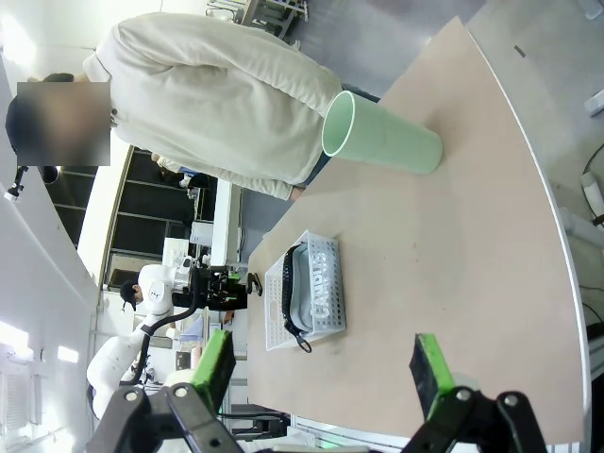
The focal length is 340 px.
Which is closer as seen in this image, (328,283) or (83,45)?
(328,283)

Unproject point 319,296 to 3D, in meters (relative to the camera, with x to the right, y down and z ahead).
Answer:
(0.040, 0.104, 0.599)

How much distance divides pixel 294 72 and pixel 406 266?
17.85 inches

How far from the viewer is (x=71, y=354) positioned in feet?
13.14

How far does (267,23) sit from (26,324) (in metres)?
4.43

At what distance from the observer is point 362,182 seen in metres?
0.60

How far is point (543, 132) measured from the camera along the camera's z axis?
0.90m

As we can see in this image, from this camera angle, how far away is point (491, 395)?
297mm

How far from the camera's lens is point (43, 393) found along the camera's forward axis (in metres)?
3.16

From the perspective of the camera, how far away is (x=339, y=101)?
38.3cm

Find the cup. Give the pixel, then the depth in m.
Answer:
(381, 139), 0.364 m

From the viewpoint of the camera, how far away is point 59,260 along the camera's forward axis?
3809 mm

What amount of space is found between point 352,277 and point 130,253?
4.97 m

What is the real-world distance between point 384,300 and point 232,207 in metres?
1.74

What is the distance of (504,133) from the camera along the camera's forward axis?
0.33 m

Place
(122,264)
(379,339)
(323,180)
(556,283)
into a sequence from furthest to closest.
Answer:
(122,264), (323,180), (379,339), (556,283)

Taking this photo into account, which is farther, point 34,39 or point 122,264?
point 122,264

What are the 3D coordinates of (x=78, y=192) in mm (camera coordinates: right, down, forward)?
(-3163, -646, 4285)
